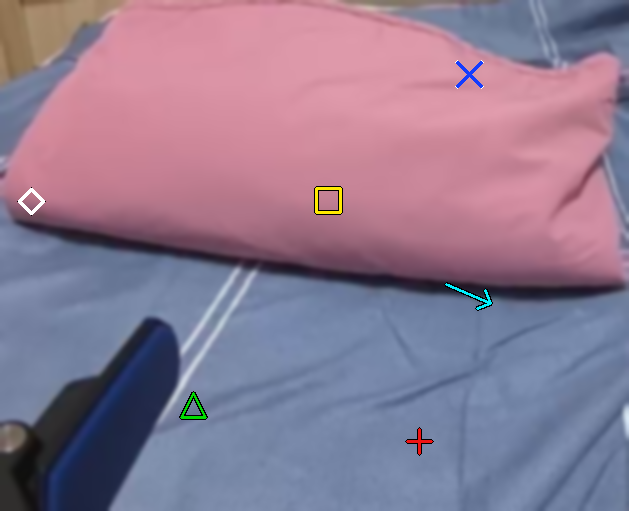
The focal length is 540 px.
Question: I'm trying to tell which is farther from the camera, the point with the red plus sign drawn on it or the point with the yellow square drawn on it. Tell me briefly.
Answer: It's the point with the yellow square drawn on it.

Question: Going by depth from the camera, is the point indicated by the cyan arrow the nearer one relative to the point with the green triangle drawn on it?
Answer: No

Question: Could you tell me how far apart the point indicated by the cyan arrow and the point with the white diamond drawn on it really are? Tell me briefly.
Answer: That's roughly 387 millimetres.

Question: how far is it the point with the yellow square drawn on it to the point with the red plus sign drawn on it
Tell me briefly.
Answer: I get 170 millimetres.

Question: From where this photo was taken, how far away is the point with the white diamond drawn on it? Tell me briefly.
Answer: 430 millimetres, roughly.

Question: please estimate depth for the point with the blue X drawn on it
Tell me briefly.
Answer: Looks like 437 millimetres.

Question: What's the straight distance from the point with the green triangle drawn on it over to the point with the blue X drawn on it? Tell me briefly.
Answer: 346 millimetres

